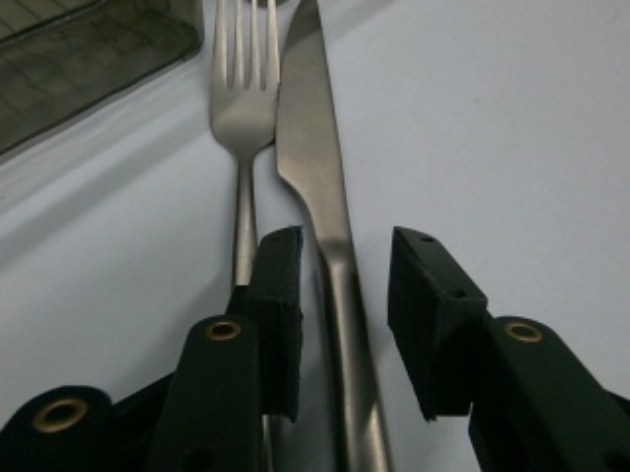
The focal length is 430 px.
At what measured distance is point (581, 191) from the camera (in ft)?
0.495

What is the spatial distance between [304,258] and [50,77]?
88 mm

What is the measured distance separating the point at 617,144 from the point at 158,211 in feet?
0.561

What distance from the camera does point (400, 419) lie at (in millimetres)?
104

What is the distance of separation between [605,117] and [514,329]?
0.149m

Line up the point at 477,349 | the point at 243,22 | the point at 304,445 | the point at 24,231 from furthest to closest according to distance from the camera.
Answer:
the point at 243,22, the point at 24,231, the point at 304,445, the point at 477,349

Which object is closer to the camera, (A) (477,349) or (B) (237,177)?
(A) (477,349)

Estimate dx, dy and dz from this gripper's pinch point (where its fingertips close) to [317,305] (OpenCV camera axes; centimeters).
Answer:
(-0.7, 1.1, 0.2)

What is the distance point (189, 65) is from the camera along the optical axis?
157mm

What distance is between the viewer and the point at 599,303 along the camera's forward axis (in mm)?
128

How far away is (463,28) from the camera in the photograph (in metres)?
0.193

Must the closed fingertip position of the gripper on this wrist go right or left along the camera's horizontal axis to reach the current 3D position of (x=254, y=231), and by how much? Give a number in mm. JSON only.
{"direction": "left", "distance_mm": 25}

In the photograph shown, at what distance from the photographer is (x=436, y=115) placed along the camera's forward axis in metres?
0.161

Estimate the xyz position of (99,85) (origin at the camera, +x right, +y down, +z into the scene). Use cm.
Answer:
(-6.8, -4.8, 13.4)

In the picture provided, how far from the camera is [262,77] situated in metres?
0.153

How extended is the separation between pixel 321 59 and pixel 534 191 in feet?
0.294

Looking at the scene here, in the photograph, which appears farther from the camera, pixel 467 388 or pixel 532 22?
pixel 532 22

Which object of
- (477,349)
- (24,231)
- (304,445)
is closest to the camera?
(477,349)

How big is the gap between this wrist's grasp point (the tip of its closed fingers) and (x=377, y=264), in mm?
15

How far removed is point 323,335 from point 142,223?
0.061 meters

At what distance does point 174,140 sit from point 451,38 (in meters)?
0.130

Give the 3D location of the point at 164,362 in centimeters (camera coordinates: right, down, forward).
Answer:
(-3.7, 3.1, 10.3)

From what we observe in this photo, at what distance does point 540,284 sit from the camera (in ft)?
0.423

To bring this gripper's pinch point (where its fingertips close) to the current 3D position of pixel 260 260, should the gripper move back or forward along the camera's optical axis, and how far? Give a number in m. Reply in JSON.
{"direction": "back", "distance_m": 0.029}

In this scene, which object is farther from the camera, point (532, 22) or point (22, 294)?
point (532, 22)

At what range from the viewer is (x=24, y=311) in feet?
0.346

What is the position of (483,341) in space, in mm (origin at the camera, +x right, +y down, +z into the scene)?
(28, 17, 70)
